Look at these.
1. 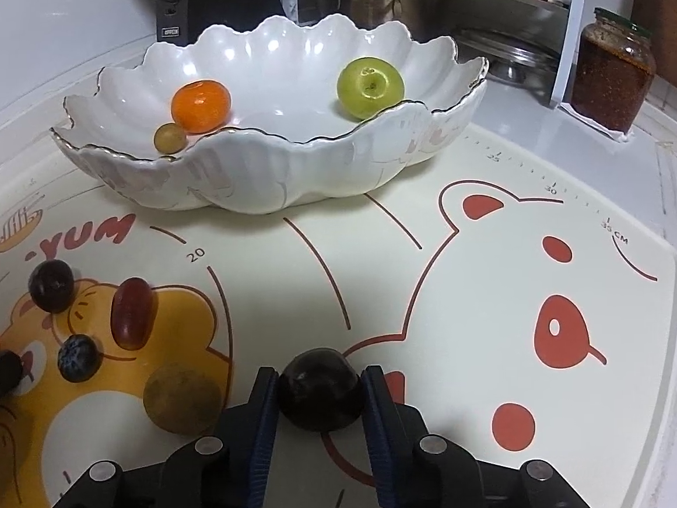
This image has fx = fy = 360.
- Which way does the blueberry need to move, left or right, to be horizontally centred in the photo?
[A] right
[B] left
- [A] right
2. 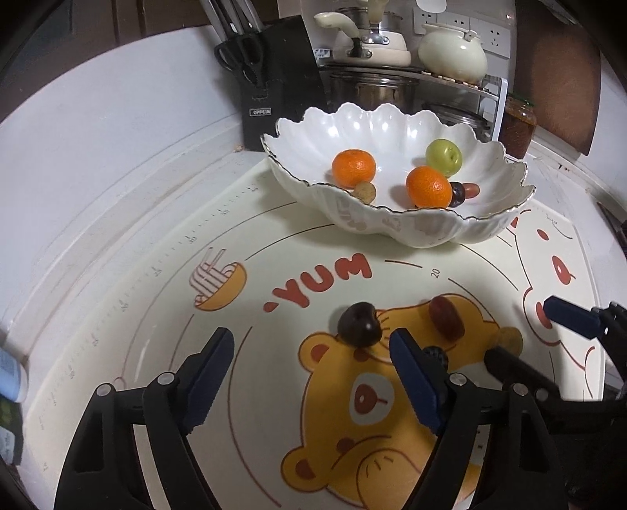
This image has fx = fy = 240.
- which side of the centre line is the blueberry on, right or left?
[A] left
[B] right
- [B] right
